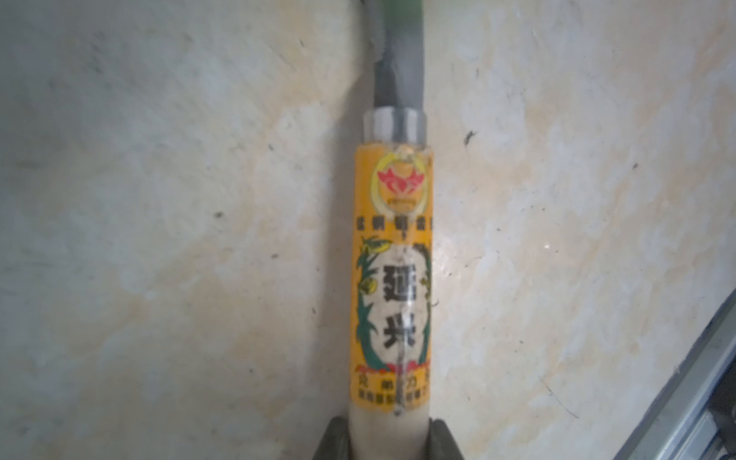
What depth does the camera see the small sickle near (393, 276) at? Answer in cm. 6.9 cm
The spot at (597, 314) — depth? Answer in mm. 126 mm
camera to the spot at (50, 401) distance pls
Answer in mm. 67 mm
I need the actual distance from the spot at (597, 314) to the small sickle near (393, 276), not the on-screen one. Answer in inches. 4.4 in
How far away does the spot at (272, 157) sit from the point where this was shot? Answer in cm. 7.9 cm
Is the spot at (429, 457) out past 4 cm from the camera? Yes
